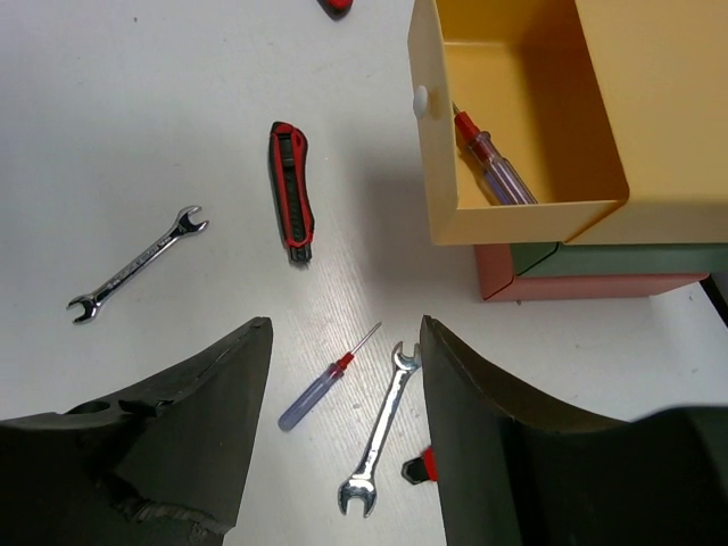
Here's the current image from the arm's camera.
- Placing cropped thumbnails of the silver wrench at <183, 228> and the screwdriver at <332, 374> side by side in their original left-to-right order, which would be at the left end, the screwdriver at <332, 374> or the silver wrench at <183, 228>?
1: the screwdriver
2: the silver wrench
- 2: the silver wrench
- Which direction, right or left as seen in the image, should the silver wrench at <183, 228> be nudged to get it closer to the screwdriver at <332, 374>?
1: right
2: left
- 1: right
